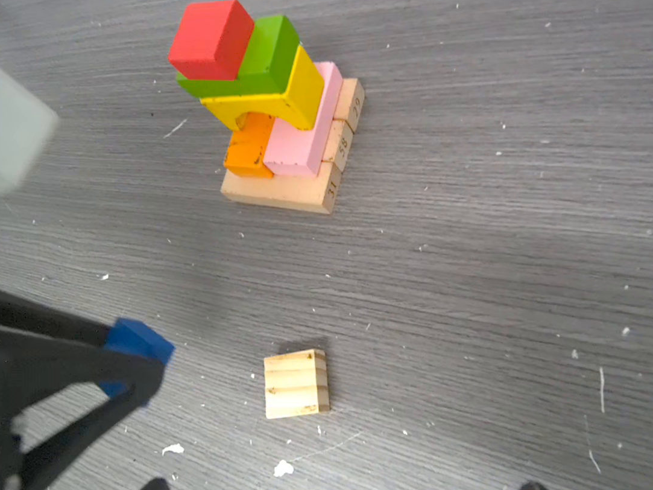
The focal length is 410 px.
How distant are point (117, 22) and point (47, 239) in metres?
0.200

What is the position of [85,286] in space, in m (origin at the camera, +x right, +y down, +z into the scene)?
(-0.181, 0.030, 0.314)

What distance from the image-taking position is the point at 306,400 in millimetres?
198

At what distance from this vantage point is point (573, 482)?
0.503ft

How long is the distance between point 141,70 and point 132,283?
18.0 cm

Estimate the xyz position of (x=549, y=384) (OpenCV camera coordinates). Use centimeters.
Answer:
(9.6, 5.7, 16.7)

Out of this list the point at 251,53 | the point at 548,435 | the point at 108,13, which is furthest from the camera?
the point at 108,13

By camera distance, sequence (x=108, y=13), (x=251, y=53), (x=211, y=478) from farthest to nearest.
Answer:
(x=108, y=13) > (x=211, y=478) > (x=251, y=53)

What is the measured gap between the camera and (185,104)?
12.81 inches

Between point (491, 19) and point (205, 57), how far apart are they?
6.25 inches

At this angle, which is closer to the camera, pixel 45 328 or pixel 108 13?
pixel 45 328

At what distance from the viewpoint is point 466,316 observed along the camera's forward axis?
0.190m

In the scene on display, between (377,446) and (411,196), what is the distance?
0.400ft

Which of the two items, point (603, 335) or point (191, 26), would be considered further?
point (191, 26)

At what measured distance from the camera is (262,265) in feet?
0.821

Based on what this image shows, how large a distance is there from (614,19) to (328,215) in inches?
6.80

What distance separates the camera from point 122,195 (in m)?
0.327

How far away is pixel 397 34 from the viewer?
257 millimetres

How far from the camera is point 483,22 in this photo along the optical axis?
0.234m

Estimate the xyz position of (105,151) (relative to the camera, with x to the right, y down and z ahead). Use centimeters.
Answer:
(-18.2, -7.2, 35.1)

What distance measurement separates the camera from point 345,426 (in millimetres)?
199

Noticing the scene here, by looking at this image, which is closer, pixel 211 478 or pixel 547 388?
pixel 547 388

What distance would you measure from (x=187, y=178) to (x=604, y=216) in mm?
258
